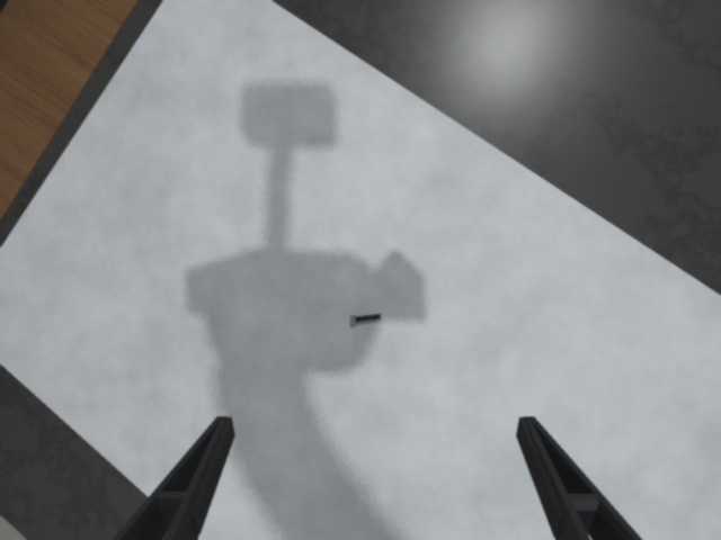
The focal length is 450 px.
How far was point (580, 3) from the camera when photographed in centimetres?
35.9

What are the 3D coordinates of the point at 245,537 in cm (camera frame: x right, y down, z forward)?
(-9.8, 22.8, 38.7)

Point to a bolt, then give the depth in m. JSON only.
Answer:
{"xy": [365, 317], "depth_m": 0.371}

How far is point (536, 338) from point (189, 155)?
333mm

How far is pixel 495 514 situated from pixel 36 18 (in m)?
1.895

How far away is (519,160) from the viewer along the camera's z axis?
1.188 ft

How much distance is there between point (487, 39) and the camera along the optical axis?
369 mm

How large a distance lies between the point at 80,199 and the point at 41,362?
0.512 feet

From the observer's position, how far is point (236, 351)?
0.393 metres

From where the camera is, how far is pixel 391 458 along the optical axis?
370mm

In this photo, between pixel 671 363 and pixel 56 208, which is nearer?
pixel 671 363

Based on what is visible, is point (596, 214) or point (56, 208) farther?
point (56, 208)

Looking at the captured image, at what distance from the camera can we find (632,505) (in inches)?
13.43

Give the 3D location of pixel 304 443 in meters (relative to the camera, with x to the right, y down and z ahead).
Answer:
(-0.047, 0.146, 0.381)

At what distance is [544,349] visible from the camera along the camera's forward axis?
0.354m

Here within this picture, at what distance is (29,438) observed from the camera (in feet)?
1.386

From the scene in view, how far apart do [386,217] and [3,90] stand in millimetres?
1709
